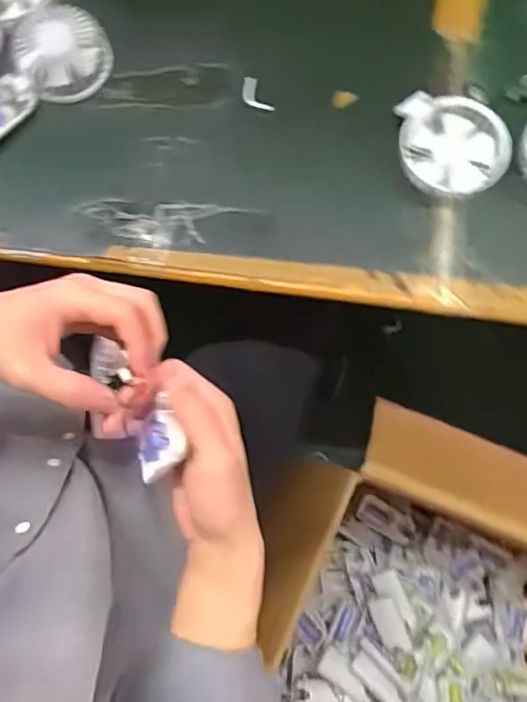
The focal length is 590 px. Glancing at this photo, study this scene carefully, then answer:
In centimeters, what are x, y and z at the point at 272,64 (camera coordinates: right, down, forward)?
(1.0, -32.9, 66.8)

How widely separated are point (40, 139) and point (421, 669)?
87.7 cm

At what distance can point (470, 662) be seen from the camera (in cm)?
89.5

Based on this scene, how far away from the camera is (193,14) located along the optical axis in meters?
0.62

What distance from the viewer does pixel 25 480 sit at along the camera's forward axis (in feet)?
1.67

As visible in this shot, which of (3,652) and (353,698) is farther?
(353,698)

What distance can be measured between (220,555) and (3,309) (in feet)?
0.69

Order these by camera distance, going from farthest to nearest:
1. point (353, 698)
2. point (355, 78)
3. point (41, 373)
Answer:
1. point (353, 698)
2. point (355, 78)
3. point (41, 373)

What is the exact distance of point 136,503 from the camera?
20.47 inches

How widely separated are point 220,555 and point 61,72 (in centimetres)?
46.1

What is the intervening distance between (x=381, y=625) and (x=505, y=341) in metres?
0.62

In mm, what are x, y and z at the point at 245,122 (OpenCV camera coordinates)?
(-18, -221, 564)

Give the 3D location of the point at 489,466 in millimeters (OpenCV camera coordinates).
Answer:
(315, 161, 827)

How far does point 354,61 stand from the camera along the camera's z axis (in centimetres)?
67.4

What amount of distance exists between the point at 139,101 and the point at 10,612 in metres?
0.45

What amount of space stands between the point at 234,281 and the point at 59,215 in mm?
177

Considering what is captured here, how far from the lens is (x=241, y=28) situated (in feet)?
2.05

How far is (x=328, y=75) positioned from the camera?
683 mm

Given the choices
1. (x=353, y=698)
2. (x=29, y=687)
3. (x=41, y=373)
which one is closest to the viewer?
(x=29, y=687)

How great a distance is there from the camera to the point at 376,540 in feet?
3.28

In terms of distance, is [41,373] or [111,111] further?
[111,111]

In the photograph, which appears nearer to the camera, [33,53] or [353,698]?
[33,53]

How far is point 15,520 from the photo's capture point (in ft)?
1.55
